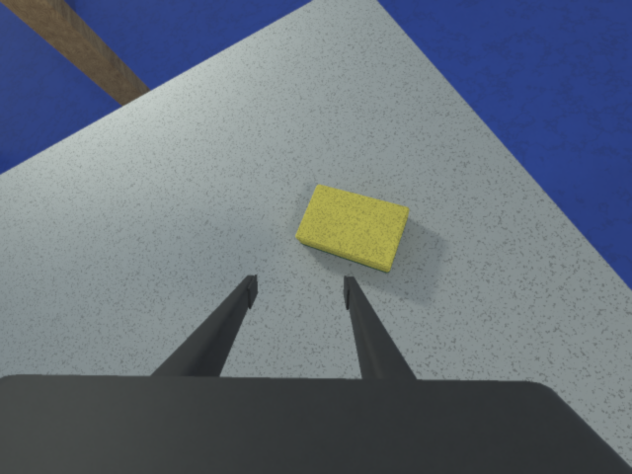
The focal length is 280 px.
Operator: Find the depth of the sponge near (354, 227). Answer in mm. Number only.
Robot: 275
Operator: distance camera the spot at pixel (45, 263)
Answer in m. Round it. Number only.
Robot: 0.39
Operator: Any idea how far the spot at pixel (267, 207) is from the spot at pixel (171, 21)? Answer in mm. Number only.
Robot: 1955
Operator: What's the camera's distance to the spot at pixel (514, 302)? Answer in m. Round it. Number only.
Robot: 0.25
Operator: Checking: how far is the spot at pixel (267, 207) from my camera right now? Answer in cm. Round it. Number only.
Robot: 33
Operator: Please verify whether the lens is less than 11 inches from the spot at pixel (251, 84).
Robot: no
